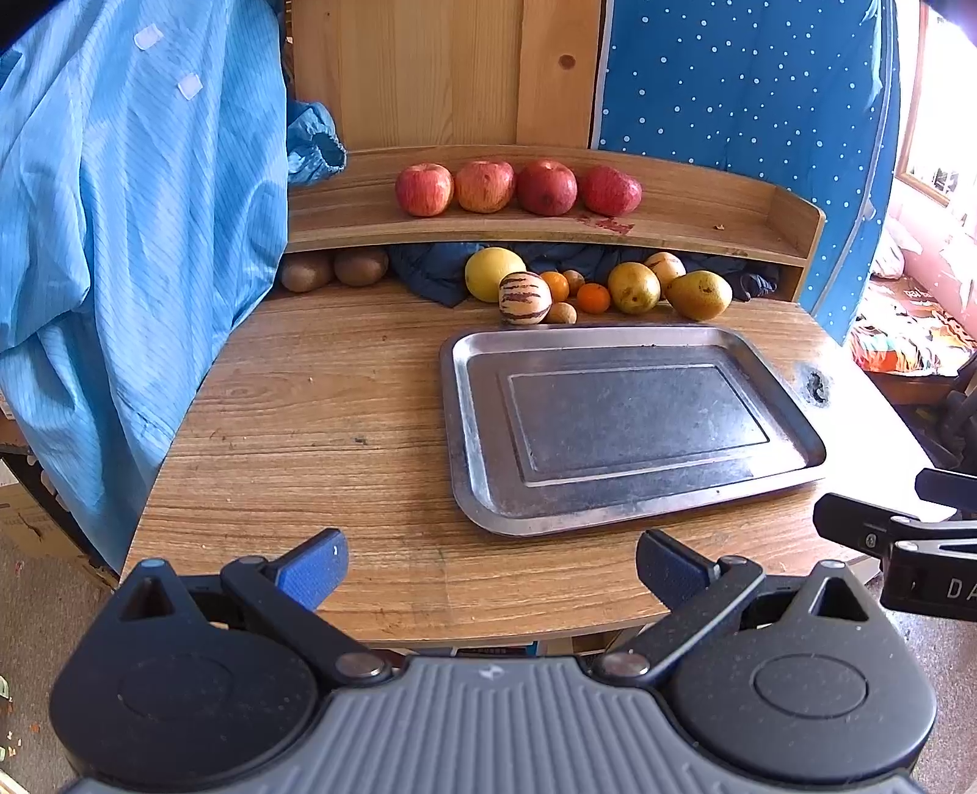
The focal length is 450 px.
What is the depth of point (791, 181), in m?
0.473
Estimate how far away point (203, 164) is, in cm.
28.1
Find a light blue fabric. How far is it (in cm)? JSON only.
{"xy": [144, 216], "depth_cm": 23.3}
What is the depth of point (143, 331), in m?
0.255
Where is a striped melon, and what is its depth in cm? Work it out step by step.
Pixel: (524, 293)
Edge pixels: (499, 298), (551, 298)
Apparent size = 551 - 499 = 52 px
Real size ≈ 4.6 cm
Depth = focal length × real size / apparent size = 450 × 4.6 / 52 = 39.8 cm
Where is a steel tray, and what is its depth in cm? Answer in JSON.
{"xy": [571, 428], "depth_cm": 32.3}
